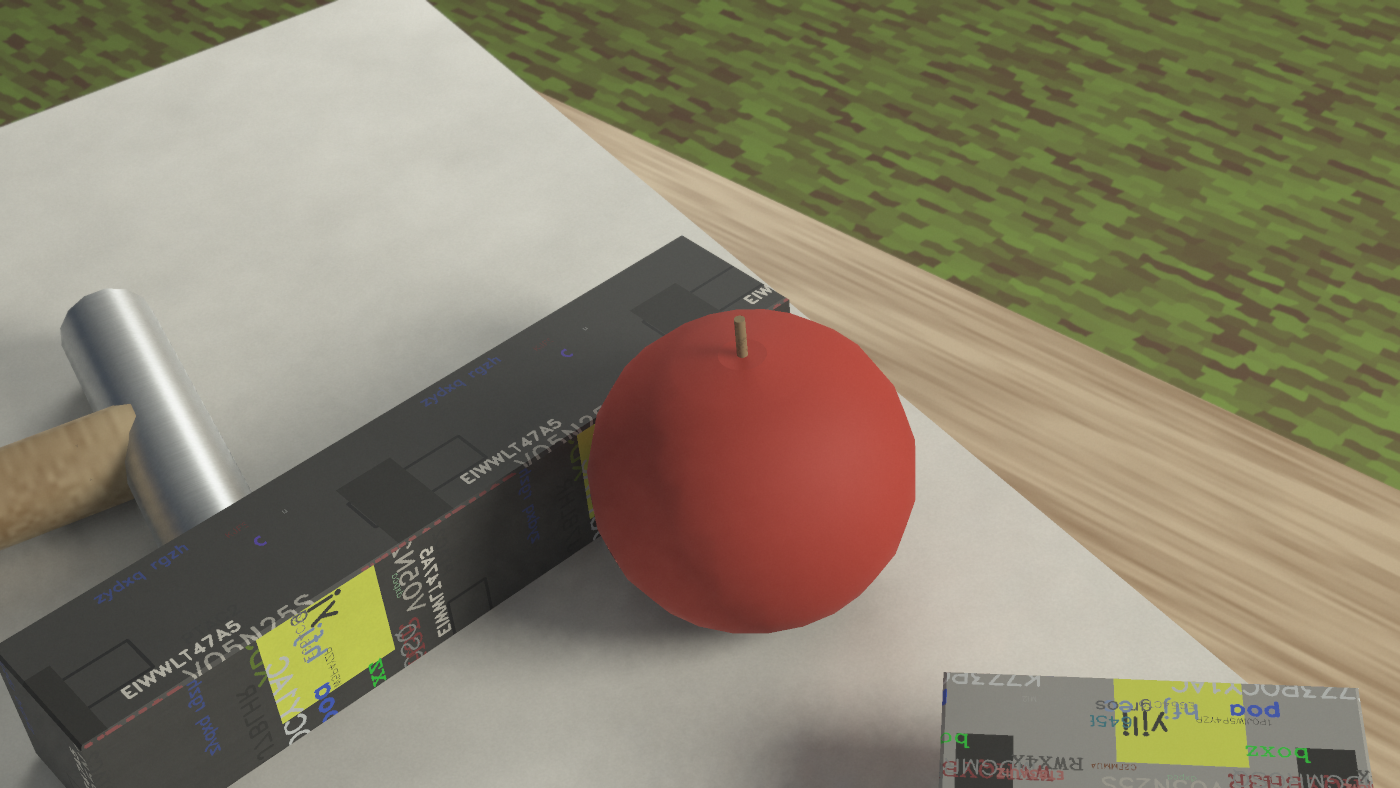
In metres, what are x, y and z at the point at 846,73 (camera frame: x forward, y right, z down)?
(1.871, 0.133, -0.290)

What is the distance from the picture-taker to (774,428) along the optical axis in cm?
45.3

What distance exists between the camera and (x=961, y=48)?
6.193ft

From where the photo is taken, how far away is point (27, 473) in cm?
52.7

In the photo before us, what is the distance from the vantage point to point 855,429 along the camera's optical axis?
0.46 meters

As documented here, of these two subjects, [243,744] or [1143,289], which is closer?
[243,744]

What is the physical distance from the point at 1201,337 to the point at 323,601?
1184 millimetres

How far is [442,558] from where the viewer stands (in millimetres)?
488

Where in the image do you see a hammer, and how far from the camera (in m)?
[124,436], 0.535 m

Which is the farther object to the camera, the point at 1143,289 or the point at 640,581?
the point at 1143,289

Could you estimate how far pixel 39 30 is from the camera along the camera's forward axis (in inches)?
80.55

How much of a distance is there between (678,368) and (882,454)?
0.164 feet

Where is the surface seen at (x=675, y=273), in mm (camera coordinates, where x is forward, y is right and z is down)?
(546, -6, -32)

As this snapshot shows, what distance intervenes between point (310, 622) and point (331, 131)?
0.26 metres

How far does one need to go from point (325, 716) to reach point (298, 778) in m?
0.02

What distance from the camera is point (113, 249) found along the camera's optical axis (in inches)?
25.21

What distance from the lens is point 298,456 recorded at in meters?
0.56

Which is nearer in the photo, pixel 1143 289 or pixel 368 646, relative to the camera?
pixel 368 646
